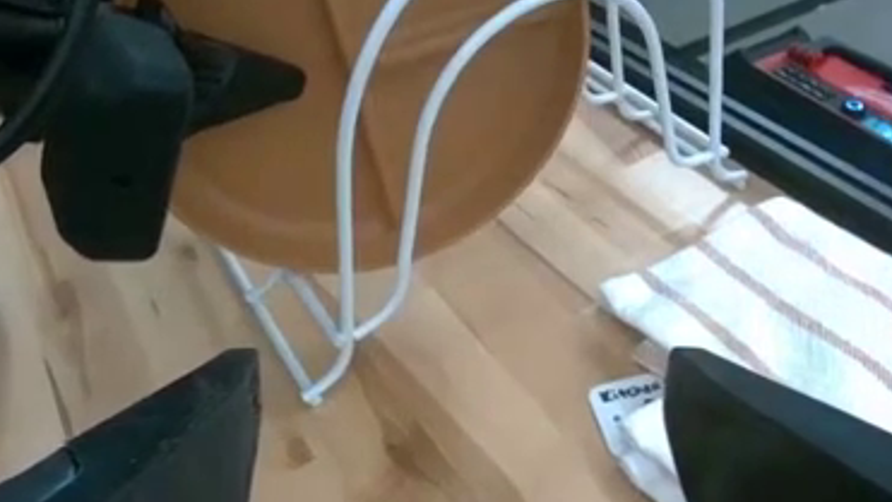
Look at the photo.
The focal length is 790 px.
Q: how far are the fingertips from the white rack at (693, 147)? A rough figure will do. 36 centimetres.
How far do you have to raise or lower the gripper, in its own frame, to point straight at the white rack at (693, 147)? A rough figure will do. Down 4 centimetres.
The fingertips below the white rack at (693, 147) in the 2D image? Yes.
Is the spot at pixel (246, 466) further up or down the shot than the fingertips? Down.
